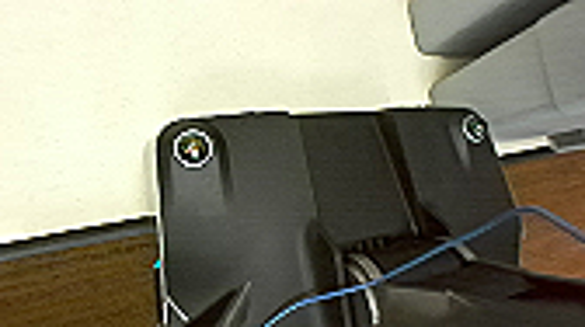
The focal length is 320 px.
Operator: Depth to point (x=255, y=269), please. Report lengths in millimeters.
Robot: 436
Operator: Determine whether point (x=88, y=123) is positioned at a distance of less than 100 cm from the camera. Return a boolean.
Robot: true
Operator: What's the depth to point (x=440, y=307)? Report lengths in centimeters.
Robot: 31.5
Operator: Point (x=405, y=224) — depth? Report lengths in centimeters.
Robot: 55.6
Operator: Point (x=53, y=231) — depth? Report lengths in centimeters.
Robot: 61.3
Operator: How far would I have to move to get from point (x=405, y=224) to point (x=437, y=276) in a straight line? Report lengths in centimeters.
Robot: 16.8
